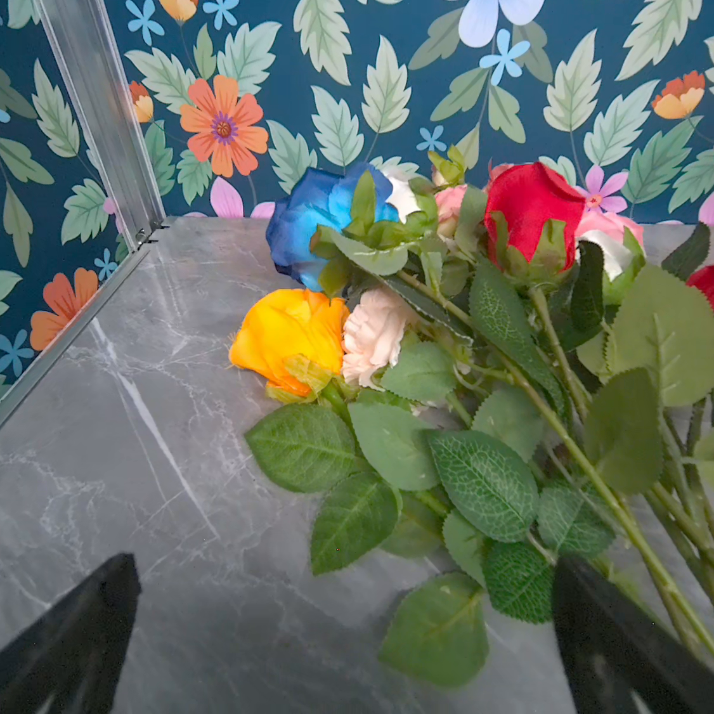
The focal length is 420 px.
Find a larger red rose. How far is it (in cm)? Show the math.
Pixel: (530, 194)
Opposite edges: (486, 213), (581, 216)
Size in pixels = √((581 - 486)² + (216 - 213)²) = 95 px
Actual size ≈ 4.6 cm
Depth = focal length × actual size / size in pixels = 420 × 4.6 / 95 = 20.3 cm
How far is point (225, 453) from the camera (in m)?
0.23
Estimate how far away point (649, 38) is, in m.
0.34
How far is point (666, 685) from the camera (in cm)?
6.2
